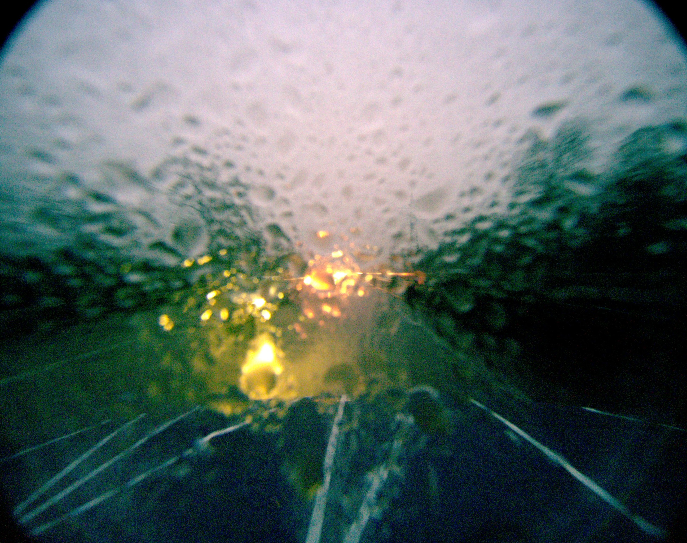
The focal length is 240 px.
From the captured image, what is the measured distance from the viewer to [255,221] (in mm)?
41221

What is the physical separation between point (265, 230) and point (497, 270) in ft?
208

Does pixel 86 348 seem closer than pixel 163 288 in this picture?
Yes

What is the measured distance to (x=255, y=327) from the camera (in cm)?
775

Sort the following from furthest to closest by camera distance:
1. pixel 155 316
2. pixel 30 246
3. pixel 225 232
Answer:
pixel 225 232 > pixel 30 246 > pixel 155 316

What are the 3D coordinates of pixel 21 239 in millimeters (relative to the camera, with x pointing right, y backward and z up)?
(-36096, -26953, 3914)

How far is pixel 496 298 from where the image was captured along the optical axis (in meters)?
6.82

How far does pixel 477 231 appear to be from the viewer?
6402cm

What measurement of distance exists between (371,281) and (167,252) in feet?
149

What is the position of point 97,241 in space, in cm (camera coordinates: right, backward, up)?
(-2209, -2159, 288)

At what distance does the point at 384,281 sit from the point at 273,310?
50.2 ft

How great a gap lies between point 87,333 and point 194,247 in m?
34.7

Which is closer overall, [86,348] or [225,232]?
[86,348]

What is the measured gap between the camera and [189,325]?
27.9ft

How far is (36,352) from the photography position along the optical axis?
576 cm

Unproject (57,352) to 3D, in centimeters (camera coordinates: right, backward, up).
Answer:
(-693, -582, -189)

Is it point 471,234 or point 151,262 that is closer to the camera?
point 151,262

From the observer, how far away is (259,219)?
136ft

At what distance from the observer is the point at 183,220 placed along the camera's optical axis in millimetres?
37582

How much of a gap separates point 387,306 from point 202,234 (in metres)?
43.1

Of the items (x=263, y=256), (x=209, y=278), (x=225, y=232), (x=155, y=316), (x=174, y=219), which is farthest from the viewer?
(x=263, y=256)

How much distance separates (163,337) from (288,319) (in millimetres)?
3670

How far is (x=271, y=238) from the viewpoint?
7781cm
